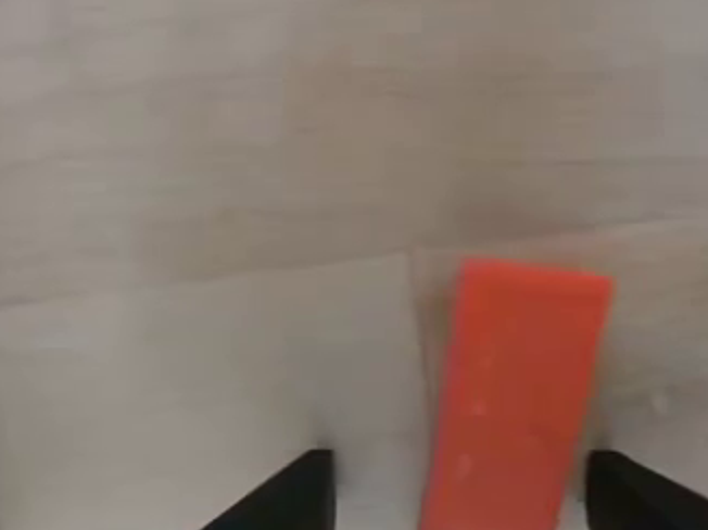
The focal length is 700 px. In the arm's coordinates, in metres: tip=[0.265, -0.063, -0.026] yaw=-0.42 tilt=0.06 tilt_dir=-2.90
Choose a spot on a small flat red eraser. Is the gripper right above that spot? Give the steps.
Small flat red eraser: pixel (513, 405)
Going straight down, the gripper lands at: (456, 476)
Offset right in the picture ~ 0.005 m
Offset up in the picture ~ 0.020 m
Picture right, in the arm's axes = (cos(yaw), sin(yaw)) = (cos(-0.42), sin(-0.42)) = (0.913, -0.408)
Picture up, in the arm's axes = (-sin(yaw), cos(yaw)) = (0.408, 0.913)
Move = offset right * picture right + offset up * picture up = 0.005 * (0.913, -0.408) + 0.020 * (0.408, 0.913) = (0.013, 0.016) m
New position = tip + move = (0.265, -0.063) + (0.013, 0.016) = (0.278, -0.047) m
Distance to move = sqrt(0.013**2 + 0.016**2) = 0.021 m
Lined up (within 0.02 m)? 0.021 >= 0.02, so no
